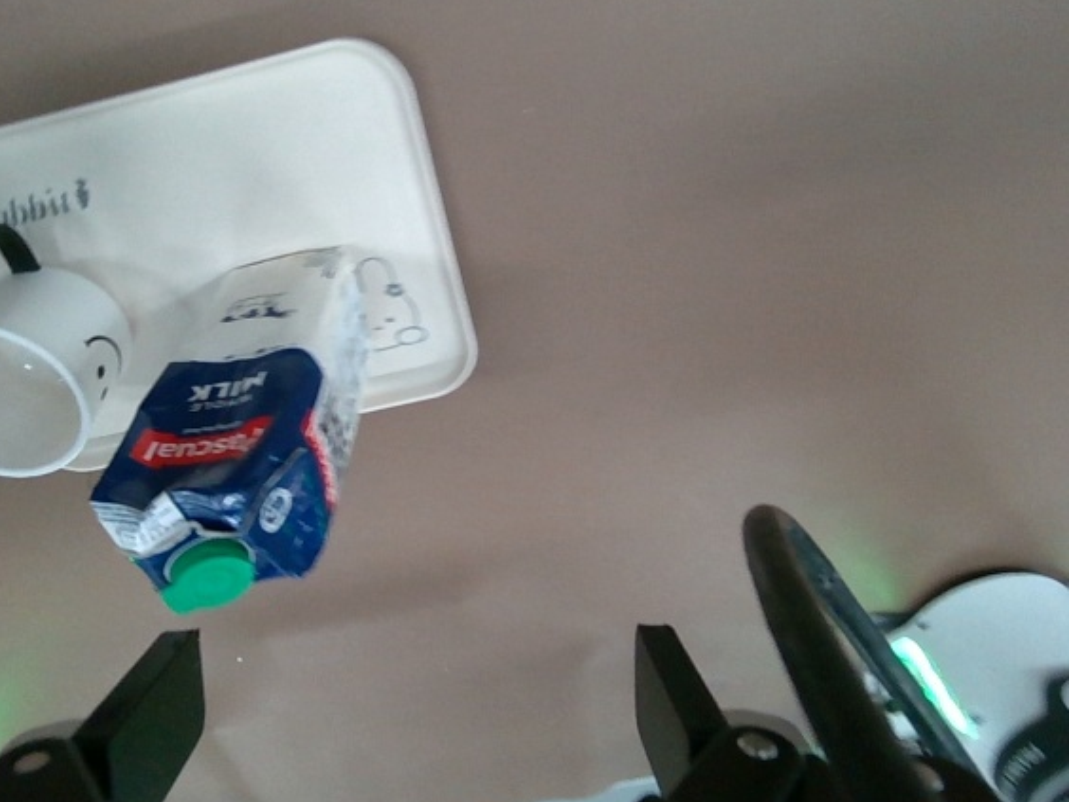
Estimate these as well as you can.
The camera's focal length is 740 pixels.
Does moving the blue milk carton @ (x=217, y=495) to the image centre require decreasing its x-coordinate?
no
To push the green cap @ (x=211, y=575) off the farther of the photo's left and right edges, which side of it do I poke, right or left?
left
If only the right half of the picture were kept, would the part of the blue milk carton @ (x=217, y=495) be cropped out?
yes
